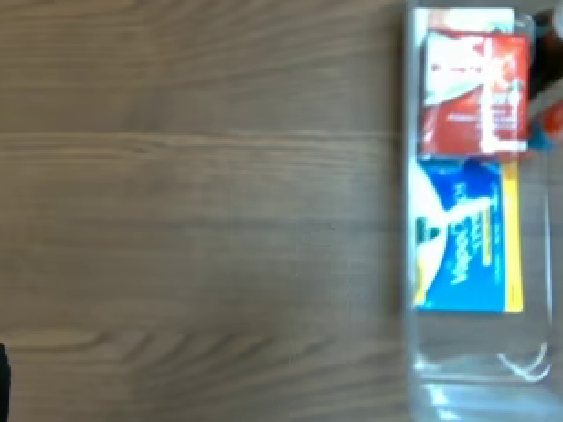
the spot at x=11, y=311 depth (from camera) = 48.6 centimetres
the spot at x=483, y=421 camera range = 45.2 centimetres
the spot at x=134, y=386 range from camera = 47.4 centimetres
